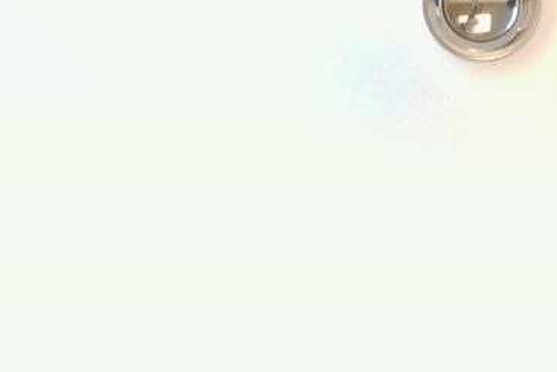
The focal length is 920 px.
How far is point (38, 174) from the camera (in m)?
0.45
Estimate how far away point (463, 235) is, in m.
0.44
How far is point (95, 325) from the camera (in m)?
0.44
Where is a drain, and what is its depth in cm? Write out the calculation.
Location: (483, 3)
Edges: (423, 3), (536, 3)
Apparent span = 536 - 423 = 113 px
Physical span ≈ 5.4 cm
Depth = focal length · physical span / apparent span = 920 · 5.4 / 113 = 44.0 cm
